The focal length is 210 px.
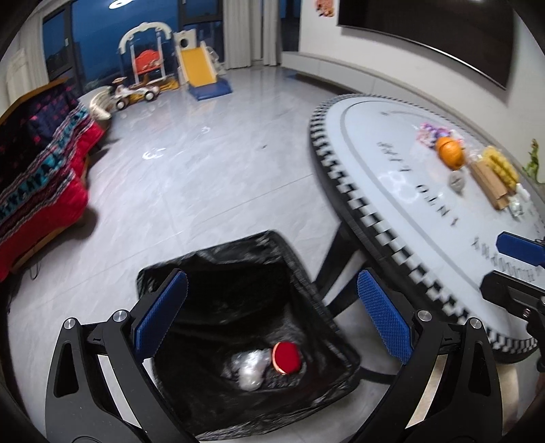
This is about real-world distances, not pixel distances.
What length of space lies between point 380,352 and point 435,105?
1493 mm

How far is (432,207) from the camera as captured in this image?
0.688 feet

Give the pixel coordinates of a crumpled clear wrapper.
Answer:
(250, 369)

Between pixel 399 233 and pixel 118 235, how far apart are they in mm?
885

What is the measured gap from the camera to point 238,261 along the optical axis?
0.381 metres

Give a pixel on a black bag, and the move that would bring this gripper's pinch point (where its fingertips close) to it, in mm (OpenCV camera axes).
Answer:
[238,306], offset (-78, 160, 295)

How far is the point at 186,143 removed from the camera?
1095 mm

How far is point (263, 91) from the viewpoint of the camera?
1.790 m

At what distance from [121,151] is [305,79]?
230.8 centimetres

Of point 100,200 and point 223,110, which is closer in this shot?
point 100,200

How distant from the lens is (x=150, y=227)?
27.43 inches

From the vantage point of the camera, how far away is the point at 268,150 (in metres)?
1.035

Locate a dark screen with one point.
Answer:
(442, 30)

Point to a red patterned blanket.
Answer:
(41, 163)

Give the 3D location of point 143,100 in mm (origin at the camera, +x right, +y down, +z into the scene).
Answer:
(-1598, -1428, 1906)

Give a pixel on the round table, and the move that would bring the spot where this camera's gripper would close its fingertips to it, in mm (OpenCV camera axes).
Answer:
(391,163), offset (171, -113, 135)

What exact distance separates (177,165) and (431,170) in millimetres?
1028

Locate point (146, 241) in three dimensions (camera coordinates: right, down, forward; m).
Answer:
(-0.458, 0.088, 0.656)

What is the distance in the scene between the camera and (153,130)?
1256 millimetres

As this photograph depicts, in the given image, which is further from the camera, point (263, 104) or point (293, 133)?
point (263, 104)

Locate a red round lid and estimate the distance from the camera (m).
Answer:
(287,357), 0.409 m

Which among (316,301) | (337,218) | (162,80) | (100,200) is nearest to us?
(337,218)

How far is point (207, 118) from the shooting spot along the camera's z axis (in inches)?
52.65
